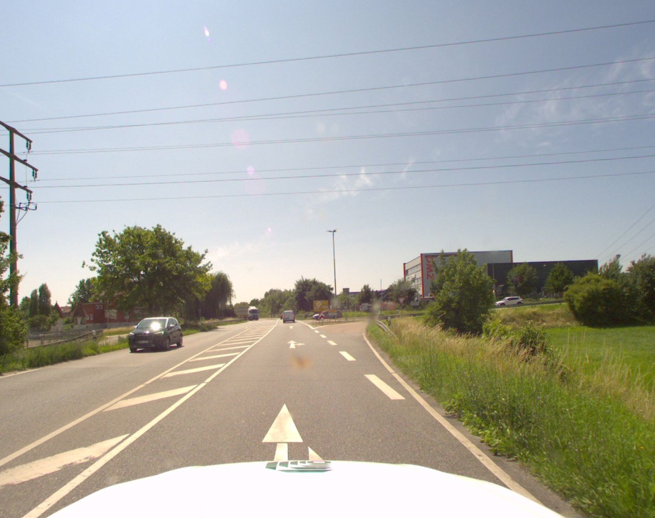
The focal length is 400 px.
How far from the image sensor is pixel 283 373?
9909 millimetres

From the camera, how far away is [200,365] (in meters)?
11.7

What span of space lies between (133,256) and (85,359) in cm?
2893

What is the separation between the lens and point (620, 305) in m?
51.6

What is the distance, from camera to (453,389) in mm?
5865

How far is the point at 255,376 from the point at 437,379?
439 cm

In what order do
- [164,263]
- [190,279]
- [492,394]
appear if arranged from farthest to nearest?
[190,279] > [164,263] > [492,394]

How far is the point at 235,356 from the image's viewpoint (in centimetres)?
1418

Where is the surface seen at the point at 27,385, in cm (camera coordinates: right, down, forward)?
(-695, 284, 837)

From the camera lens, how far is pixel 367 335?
24174mm

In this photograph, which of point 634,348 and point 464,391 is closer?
point 464,391

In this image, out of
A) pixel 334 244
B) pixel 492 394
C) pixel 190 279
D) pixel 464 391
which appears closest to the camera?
pixel 492 394

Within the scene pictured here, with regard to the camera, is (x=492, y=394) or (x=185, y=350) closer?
(x=492, y=394)

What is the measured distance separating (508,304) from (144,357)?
1986 inches

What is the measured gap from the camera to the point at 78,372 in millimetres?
10474

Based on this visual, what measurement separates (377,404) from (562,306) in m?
57.2

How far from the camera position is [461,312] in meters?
44.8

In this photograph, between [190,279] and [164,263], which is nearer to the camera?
[164,263]

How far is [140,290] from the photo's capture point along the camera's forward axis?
39473 mm

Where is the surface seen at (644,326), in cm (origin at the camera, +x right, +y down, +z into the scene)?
(3275, 723, 4444)

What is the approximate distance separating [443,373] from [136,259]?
1600 inches

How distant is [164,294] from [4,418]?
36353 millimetres

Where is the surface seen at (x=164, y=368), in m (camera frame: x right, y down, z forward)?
(-4.77, 3.13, 11.02)
